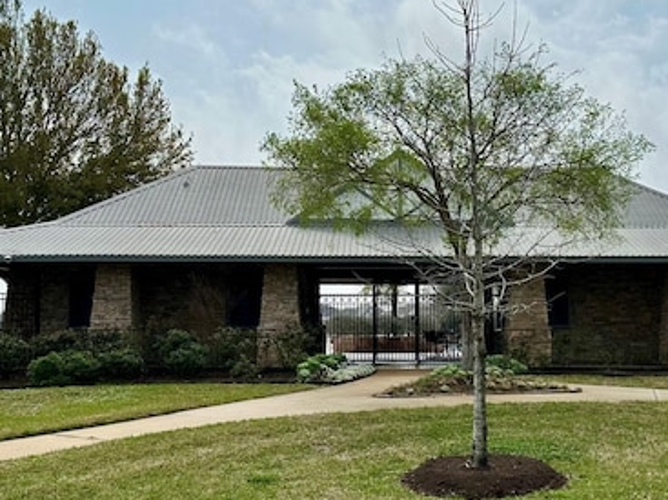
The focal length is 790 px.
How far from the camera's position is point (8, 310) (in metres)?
20.3

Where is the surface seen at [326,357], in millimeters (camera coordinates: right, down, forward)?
(-131, 2267, 16830)

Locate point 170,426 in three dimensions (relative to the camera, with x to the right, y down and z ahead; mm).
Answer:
(-2042, 2223, 10237)

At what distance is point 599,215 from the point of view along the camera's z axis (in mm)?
16318

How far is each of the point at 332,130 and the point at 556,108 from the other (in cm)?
426

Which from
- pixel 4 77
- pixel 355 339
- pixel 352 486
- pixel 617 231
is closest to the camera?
pixel 352 486

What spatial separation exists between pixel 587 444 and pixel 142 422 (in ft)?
18.7

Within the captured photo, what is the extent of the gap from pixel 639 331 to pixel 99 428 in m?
13.8

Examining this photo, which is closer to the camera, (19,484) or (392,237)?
(19,484)

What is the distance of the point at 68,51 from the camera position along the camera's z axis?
3224 centimetres

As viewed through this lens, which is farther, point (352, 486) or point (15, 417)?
point (15, 417)

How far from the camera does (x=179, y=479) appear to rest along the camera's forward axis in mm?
7112

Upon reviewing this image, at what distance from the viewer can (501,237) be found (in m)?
15.8

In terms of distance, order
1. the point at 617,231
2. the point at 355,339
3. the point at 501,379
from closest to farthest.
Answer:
the point at 501,379
the point at 617,231
the point at 355,339

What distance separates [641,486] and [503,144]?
24.8 ft

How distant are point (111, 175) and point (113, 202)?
11.3m

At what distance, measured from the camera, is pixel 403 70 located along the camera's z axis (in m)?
15.0

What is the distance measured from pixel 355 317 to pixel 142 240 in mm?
6330

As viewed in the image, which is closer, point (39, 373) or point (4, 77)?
point (39, 373)

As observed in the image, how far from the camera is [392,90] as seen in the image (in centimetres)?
1503

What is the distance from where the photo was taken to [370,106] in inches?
602

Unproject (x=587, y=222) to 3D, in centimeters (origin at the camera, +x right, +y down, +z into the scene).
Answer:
(556, -60, 1695)

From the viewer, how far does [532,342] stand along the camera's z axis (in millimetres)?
17892
